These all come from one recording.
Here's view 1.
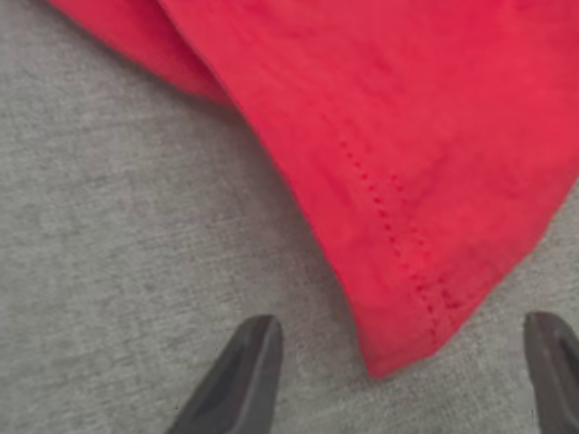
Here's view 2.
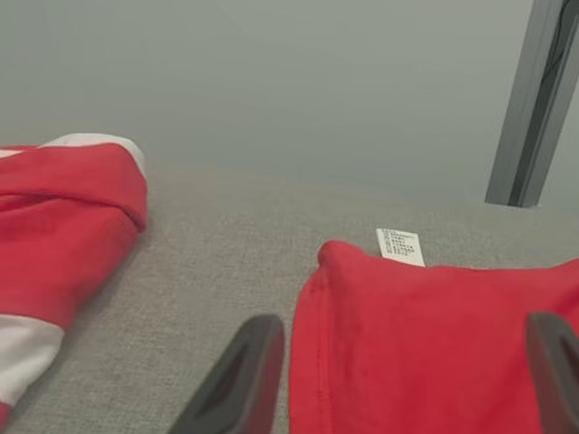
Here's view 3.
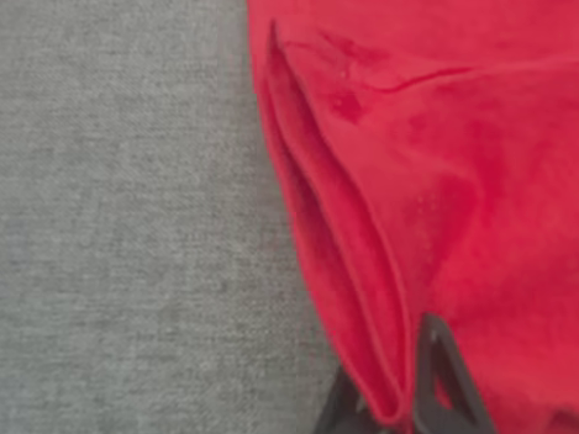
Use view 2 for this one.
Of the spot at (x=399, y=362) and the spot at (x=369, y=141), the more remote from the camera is the spot at (x=369, y=141).
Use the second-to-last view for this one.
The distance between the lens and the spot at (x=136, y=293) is 30.1 cm.
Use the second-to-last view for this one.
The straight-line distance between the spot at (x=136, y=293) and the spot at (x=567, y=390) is 25.0 cm.
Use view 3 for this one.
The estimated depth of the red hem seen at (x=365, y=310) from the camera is 10.3 cm.
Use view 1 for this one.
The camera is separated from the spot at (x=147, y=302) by 11.6 cm.
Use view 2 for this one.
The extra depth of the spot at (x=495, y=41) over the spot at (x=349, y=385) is 40.7 cm.
